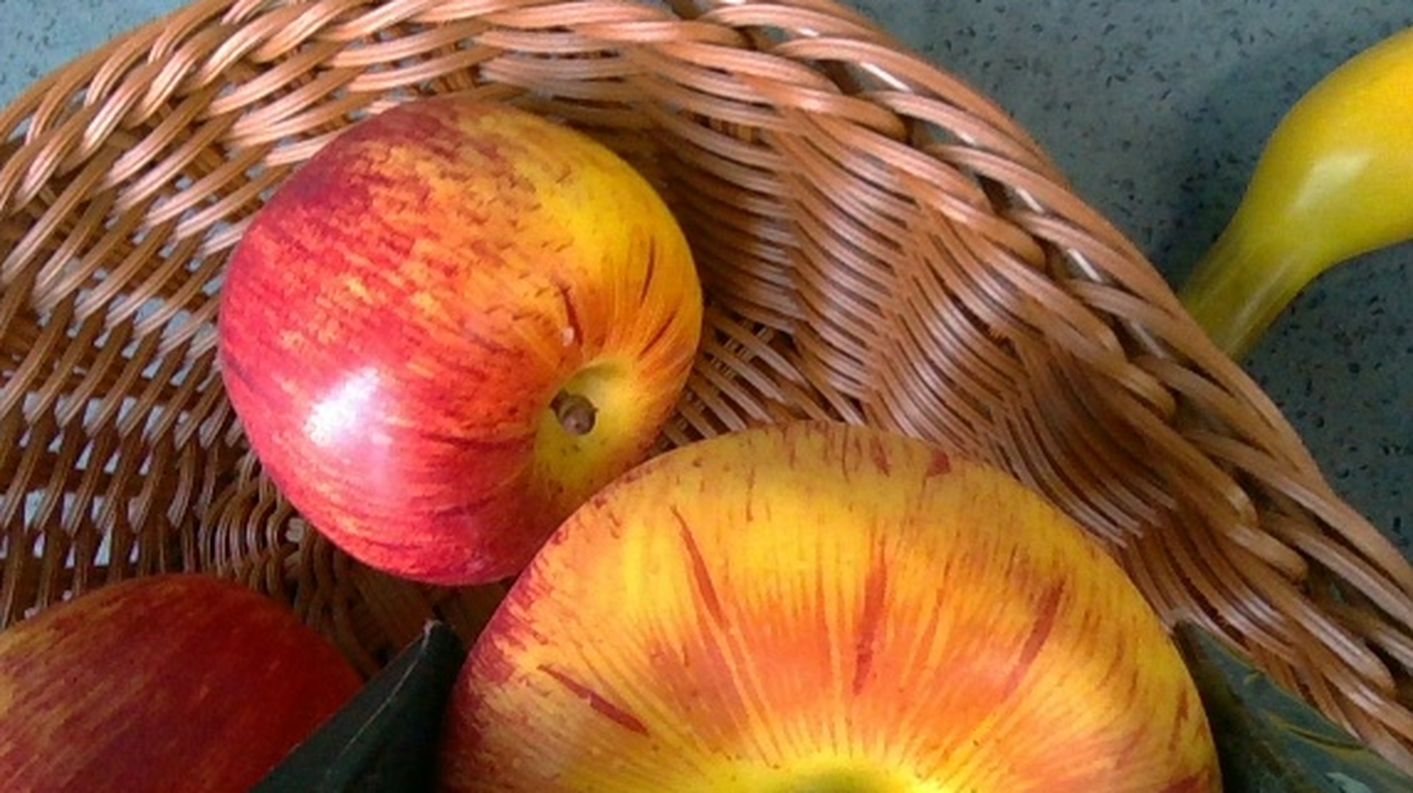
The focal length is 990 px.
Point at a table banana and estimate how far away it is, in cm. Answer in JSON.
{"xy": [1389, 154], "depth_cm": 17.2}
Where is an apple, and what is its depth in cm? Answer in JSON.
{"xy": [823, 739], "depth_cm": 7.3}
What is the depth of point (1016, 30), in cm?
21.6
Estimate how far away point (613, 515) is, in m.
0.082
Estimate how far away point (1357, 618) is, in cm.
12.0
